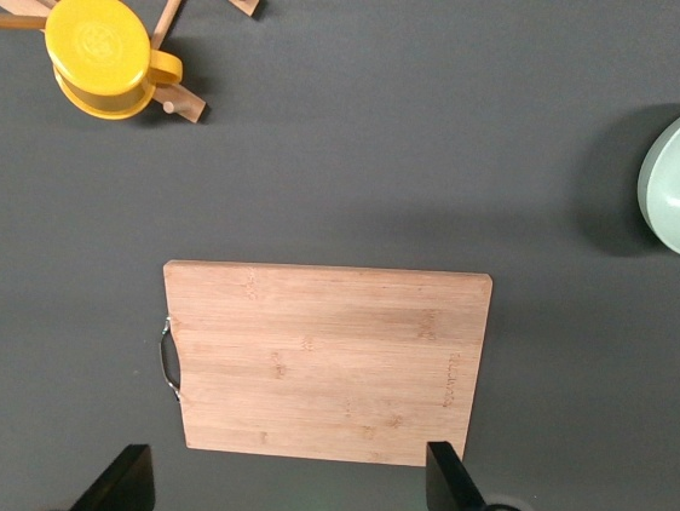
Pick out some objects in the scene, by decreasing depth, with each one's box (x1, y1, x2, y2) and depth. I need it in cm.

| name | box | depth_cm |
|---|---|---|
| wooden cutting board | [165, 262, 491, 466] | 50.5 |
| yellow mug | [45, 0, 183, 120] | 32.2 |

